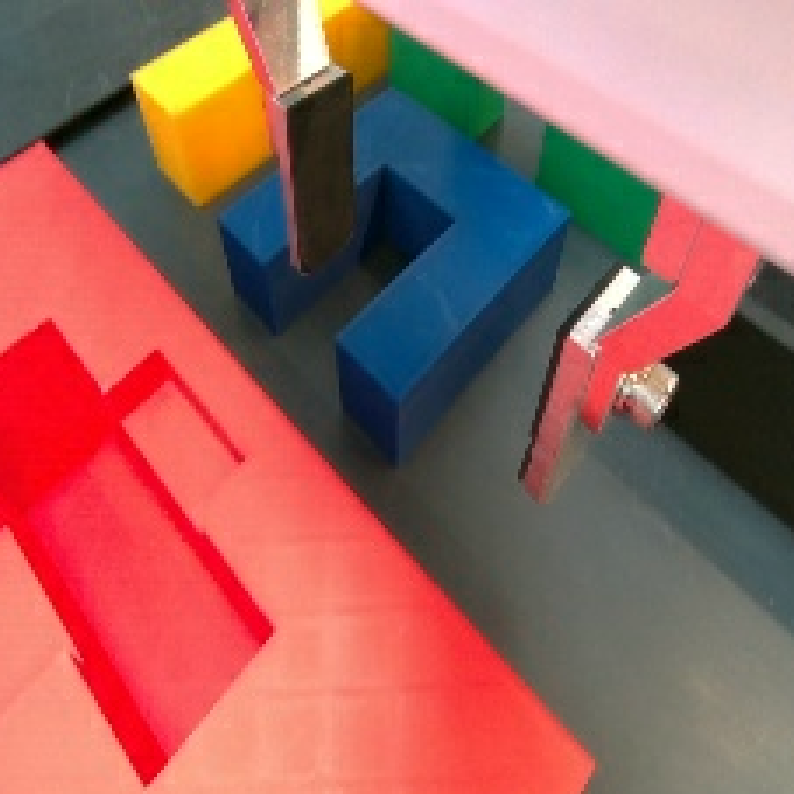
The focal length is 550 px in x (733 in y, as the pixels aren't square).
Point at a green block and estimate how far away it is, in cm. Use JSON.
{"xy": [414, 71], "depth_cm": 28.7}
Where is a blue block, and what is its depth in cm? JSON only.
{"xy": [480, 239], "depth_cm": 20.9}
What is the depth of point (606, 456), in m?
0.203
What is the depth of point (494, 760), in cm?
10.9
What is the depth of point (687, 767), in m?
0.157
